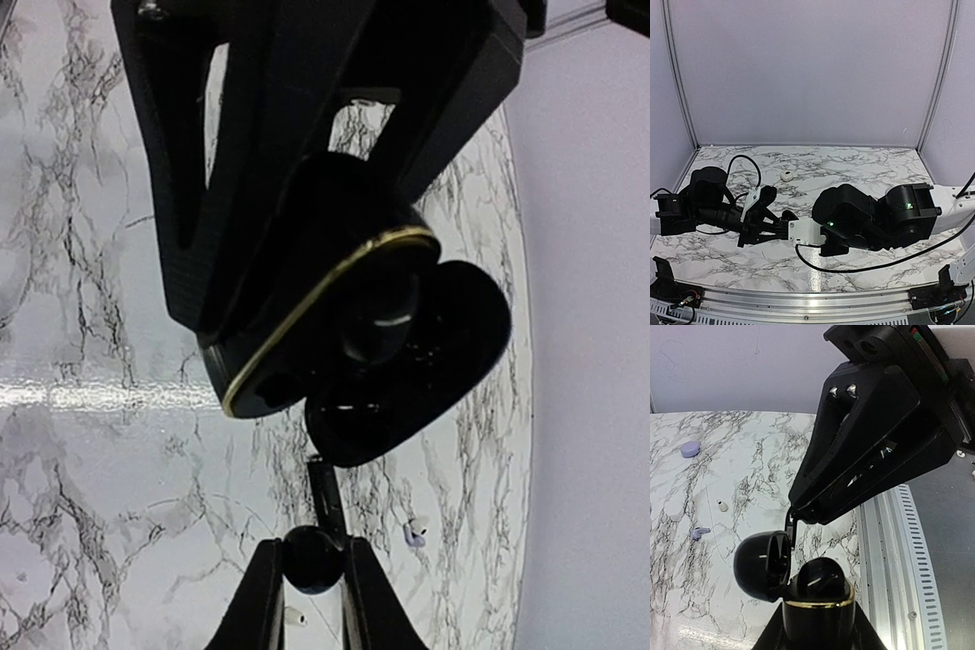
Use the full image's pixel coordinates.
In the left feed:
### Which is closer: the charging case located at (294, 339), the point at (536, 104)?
The charging case located at (294, 339)

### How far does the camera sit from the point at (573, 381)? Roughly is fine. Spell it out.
Sixty-four centimetres

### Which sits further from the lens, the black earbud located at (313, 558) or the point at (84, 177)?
The point at (84, 177)

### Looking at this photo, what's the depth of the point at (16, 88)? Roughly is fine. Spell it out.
Twenty-three centimetres

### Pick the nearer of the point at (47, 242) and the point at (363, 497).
The point at (47, 242)

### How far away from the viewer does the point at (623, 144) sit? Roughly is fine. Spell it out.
Fifty-eight centimetres

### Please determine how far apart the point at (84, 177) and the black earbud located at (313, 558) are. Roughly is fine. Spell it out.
Twenty-seven centimetres

